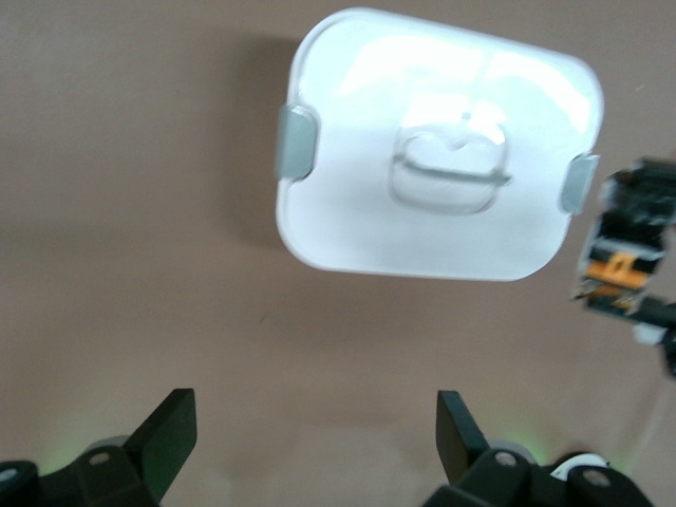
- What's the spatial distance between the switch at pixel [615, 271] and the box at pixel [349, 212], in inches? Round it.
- 10 in
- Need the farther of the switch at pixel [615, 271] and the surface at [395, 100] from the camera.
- the surface at [395, 100]
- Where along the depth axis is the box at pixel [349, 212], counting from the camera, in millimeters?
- 399 mm
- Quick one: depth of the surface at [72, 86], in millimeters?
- 446 mm
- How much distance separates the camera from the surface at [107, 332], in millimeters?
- 542 mm
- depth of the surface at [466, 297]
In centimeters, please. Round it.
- 65 cm
